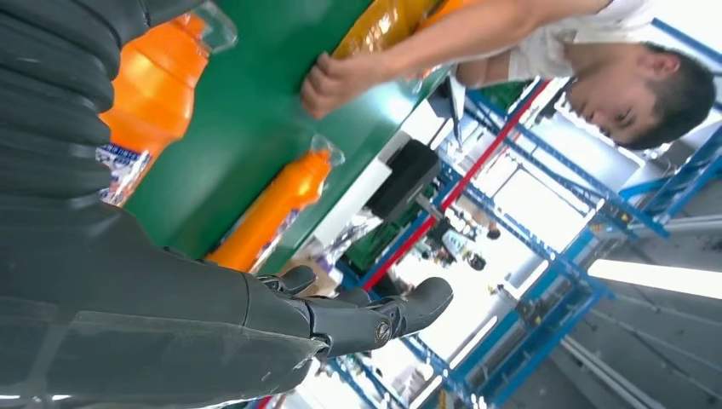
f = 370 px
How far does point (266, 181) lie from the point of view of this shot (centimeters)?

56.3 centimeters

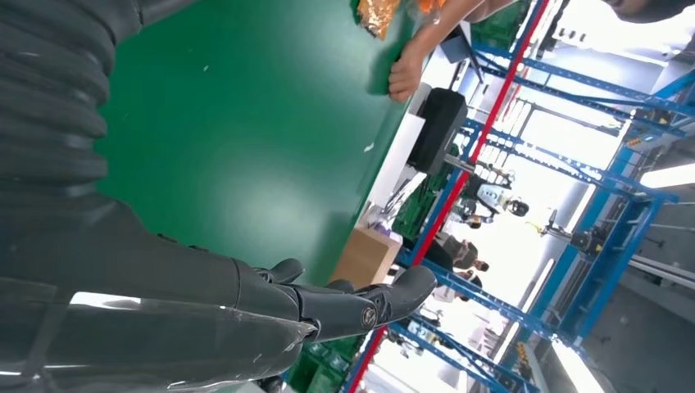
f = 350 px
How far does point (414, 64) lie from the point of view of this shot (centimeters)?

68.0 centimeters

